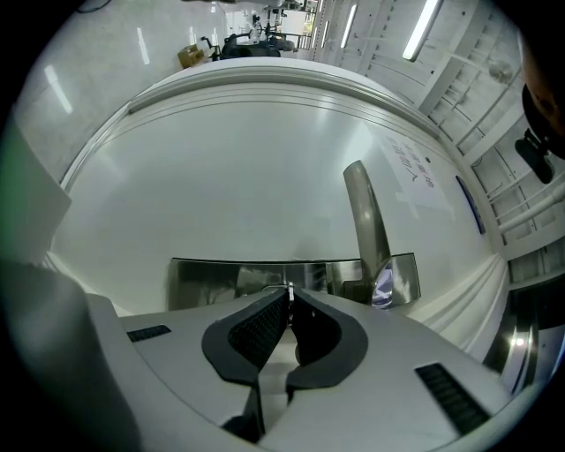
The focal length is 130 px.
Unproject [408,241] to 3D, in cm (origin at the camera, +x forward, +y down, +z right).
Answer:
(17.8, 2.8, 20.7)

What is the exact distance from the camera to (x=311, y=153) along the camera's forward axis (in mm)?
219

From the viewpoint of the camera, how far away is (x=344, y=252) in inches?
6.26

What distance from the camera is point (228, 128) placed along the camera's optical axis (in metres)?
0.226

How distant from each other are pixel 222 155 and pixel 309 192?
0.156m

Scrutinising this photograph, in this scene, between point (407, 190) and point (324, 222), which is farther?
point (407, 190)

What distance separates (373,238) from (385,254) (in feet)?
0.053

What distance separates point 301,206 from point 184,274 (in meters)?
0.166

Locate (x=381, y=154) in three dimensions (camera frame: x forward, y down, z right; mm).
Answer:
(254, -166, 227)

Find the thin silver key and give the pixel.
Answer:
(290,290)

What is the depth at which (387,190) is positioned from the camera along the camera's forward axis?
0.212m

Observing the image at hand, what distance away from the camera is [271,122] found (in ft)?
0.802

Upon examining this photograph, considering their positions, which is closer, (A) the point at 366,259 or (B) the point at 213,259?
(A) the point at 366,259

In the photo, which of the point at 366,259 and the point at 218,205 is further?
the point at 218,205

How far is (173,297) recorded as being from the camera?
0.373 feet

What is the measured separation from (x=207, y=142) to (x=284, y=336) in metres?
0.320

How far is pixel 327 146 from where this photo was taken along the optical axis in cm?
23.3

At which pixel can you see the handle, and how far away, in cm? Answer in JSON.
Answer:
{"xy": [364, 216], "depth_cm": 11.1}

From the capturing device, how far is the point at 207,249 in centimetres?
14.2

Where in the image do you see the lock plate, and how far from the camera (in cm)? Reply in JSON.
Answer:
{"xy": [213, 282], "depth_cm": 12.7}
